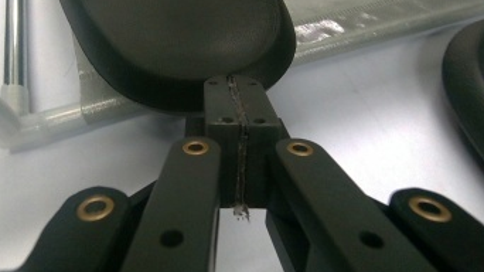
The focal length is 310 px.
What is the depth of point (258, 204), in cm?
8.5
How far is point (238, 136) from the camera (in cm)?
8.0
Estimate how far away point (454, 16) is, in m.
0.170
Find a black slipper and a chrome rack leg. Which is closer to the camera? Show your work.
Black slipper: at (171, 9), depth ≈ 12.9 cm
Chrome rack leg: at (16, 24), depth ≈ 16.4 cm
Compare the depths: 12.9 < 16.4
Closer to the camera: black slipper
